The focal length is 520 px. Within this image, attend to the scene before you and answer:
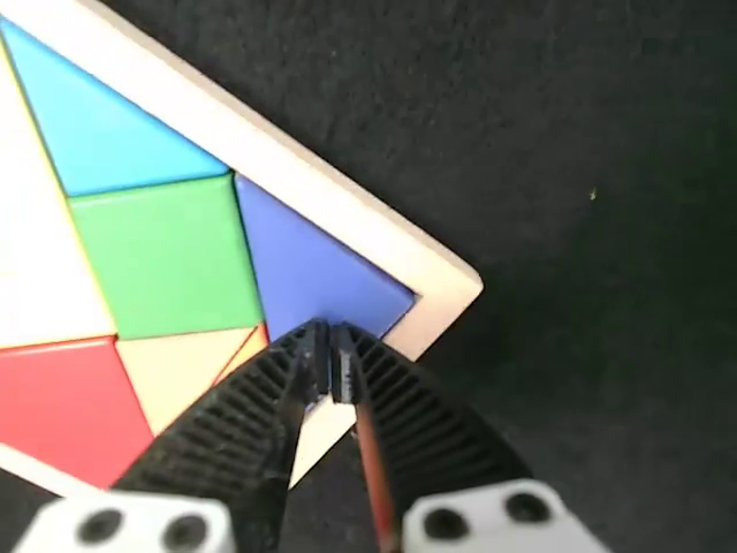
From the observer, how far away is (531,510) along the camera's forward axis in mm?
78

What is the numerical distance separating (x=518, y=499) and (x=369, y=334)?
48 mm

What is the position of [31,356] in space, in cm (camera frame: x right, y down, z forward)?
(-8.1, 2.2, 12.9)

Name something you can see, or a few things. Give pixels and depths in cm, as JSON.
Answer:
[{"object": "green square", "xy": [161, 254], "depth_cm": 11.7}, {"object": "wooden tray", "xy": [346, 219], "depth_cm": 11.2}]

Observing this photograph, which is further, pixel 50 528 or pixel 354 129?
pixel 354 129

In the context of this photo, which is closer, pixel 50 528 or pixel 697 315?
pixel 50 528

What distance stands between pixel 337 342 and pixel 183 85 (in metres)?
0.061

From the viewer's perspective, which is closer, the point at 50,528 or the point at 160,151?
the point at 50,528

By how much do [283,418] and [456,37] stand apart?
3.15 inches

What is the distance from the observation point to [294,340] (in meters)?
0.115

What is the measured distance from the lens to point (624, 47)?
102 millimetres

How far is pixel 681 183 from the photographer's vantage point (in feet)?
0.365

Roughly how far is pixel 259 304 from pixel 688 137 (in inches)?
3.88

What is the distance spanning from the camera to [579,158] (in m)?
0.110

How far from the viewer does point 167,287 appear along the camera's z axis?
0.394 feet

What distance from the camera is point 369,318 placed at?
0.401 ft

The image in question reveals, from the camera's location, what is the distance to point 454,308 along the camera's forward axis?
0.119 metres

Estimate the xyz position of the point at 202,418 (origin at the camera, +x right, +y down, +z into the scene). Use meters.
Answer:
(-0.029, 0.027, 0.095)
